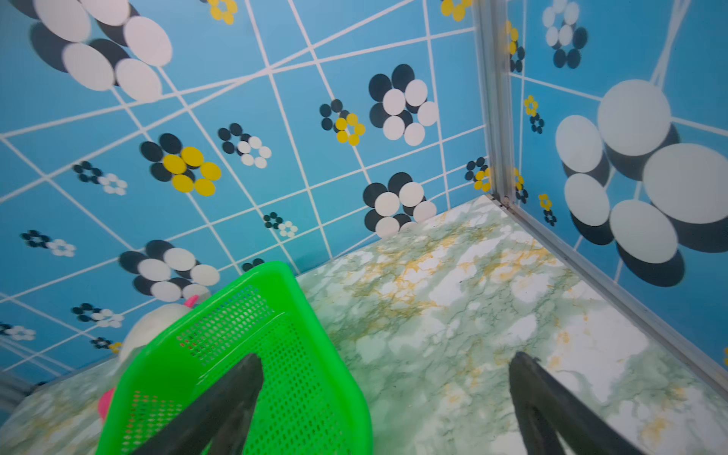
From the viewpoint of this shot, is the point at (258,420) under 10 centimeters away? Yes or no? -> No.
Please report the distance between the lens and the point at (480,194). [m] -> Its depth is about 0.575 meters.
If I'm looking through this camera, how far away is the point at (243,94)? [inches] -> About 16.1 inches.
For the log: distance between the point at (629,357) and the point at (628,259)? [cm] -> It's about 13.0 centimeters.
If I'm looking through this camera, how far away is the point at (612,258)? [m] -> Depth: 0.359 meters.
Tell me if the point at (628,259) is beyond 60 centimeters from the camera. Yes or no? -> No.
